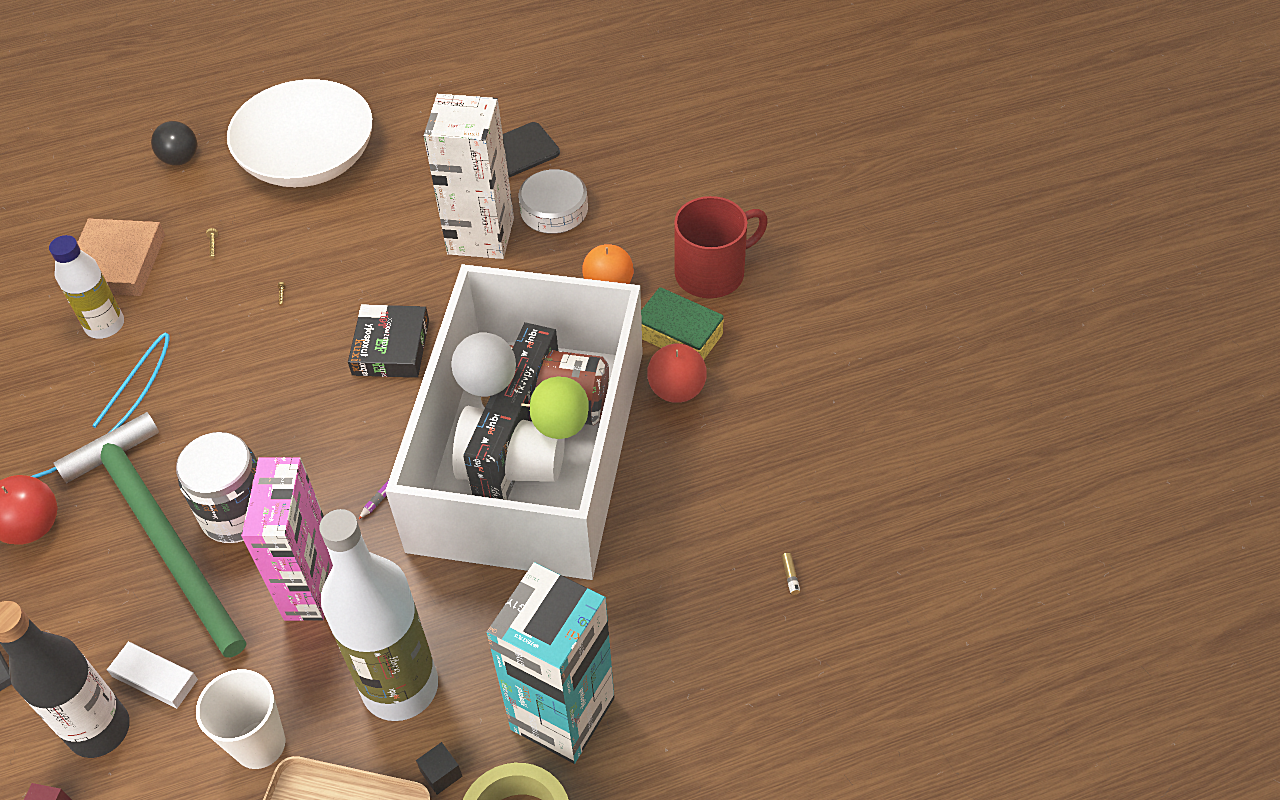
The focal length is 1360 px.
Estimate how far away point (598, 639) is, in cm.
118.3
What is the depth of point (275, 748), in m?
1.27
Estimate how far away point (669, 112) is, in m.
1.81
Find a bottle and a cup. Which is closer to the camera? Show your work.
Bottle: at (375, 624), depth ≈ 115.8 cm
Cup: at (239, 715), depth ≈ 128.7 cm
Comparison: 115.8 < 128.7
Closer: bottle
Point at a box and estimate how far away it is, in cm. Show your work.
Pixel: (470, 175)
Endpoints: (433, 181), (507, 171)
Size in pixels = √((507 - 433)² + (181 - 171)²) = 75 px
Actual size ≈ 8.9 cm
Depth = focal length × actual size / size in pixels = 1360 × 8.9 / 75 = 161.4 cm
